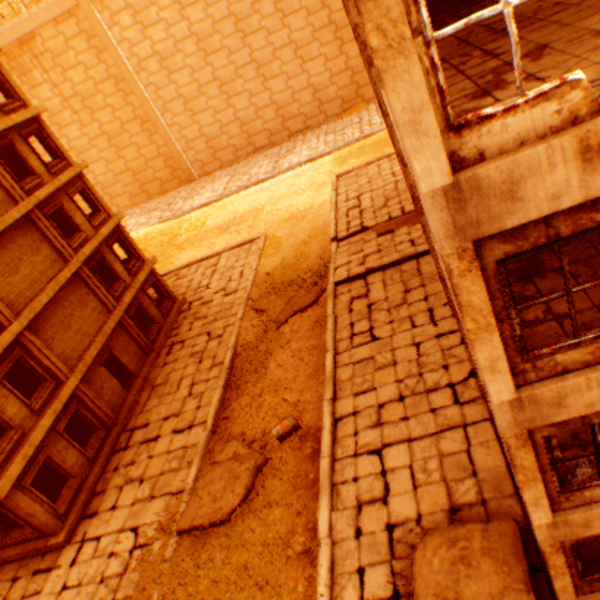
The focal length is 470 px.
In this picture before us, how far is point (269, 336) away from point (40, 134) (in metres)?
15.0

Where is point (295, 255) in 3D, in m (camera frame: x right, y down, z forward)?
(-0.12, -2.49, 27.00)

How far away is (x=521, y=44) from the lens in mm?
6989

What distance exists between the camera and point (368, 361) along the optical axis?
56.9 feet

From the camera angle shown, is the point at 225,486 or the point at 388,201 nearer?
the point at 225,486

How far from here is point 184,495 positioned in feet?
55.2

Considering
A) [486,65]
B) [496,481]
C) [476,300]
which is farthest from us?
[496,481]

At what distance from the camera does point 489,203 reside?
13.9 feet

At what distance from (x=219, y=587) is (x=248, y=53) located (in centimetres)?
4404

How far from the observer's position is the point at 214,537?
14321mm

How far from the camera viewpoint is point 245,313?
84.5 feet

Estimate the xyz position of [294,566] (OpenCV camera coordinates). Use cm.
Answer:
(-10, 688, 1211)

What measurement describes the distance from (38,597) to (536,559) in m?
16.0

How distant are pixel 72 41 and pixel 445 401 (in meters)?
48.0

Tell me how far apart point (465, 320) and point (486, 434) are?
9083 millimetres

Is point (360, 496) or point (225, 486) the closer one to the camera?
point (360, 496)

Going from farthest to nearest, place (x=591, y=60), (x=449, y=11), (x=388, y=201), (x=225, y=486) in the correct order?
1. (x=388, y=201)
2. (x=225, y=486)
3. (x=449, y=11)
4. (x=591, y=60)

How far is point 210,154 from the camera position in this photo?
50117 millimetres

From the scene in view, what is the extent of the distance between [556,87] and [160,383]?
22639 millimetres

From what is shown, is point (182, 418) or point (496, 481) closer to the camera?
point (496, 481)

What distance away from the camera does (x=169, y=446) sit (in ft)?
64.2

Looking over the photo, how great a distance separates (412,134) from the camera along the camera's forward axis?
397 cm

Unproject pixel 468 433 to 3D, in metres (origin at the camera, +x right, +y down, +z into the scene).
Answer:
(4.86, 3.82, 12.96)
